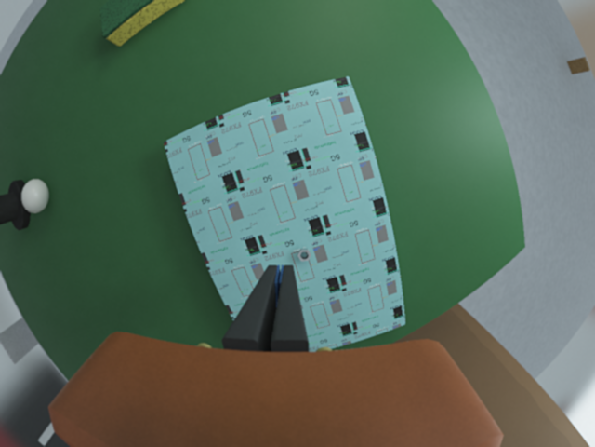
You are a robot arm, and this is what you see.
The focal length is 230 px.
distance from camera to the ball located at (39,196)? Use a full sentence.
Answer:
Seen from the camera, the ball located at (39,196) lies at a depth of 0.172 meters.
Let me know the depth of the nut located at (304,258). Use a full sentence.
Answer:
From the lens, the nut located at (304,258) is about 0.191 meters away.
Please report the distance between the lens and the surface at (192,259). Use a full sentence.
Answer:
The camera sees the surface at (192,259) at a depth of 0.218 meters.
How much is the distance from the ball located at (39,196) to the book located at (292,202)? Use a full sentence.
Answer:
The Euclidean distance from the ball located at (39,196) to the book located at (292,202) measures 0.348 meters.
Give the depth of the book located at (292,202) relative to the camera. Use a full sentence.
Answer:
Seen from the camera, the book located at (292,202) lies at a depth of 0.184 meters.
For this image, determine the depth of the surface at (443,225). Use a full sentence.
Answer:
The z-distance from the camera to the surface at (443,225) is 0.211 meters.
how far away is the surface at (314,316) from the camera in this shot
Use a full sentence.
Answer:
Along the camera's viewing axis, the surface at (314,316) is 0.208 meters out.
